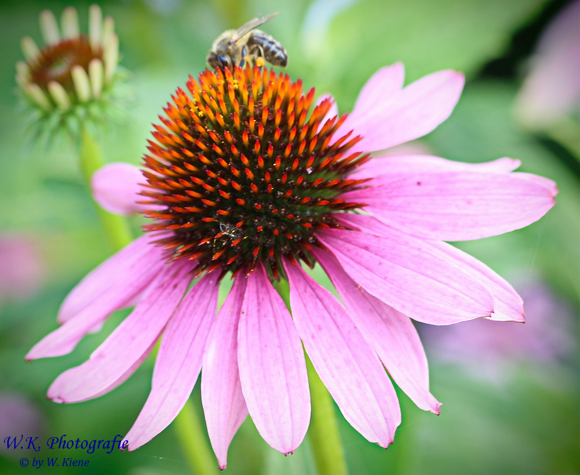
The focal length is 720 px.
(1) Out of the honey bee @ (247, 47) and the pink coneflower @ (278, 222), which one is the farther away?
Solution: It's the honey bee.
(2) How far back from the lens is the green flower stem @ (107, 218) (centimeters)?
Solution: I'd say 14.4 centimeters.
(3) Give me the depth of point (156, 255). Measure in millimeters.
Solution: Roughly 127 millimeters.
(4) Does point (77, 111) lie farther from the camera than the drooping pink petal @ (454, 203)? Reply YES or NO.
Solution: YES.
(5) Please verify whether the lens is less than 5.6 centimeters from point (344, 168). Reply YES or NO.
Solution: NO.
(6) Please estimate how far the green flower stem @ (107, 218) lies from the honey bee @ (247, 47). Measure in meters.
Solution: Just about 0.044 meters.
